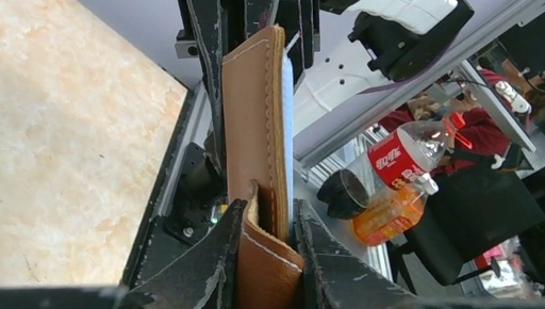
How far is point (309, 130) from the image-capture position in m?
1.00

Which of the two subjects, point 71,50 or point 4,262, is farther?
point 71,50

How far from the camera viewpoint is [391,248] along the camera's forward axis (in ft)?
9.33

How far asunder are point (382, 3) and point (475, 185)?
8.894 ft

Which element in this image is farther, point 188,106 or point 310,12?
point 188,106

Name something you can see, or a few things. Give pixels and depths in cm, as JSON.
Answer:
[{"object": "brown leather", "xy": [266, 290], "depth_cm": 11.4}]

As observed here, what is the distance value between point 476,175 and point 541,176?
232.2cm

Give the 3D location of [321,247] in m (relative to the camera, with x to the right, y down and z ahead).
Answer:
(0.012, 0.022, 0.110)

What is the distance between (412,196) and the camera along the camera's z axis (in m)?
0.98

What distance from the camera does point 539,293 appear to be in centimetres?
406.1

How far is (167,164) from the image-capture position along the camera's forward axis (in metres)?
0.72

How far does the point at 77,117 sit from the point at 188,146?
7.55 inches

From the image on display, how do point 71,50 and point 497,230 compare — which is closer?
point 71,50

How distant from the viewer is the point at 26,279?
1.499ft

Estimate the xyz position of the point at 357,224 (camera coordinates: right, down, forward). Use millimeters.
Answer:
(190, 156, 1038)

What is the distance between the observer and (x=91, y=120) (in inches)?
25.41

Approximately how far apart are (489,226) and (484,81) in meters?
1.97

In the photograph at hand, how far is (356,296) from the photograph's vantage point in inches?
3.21
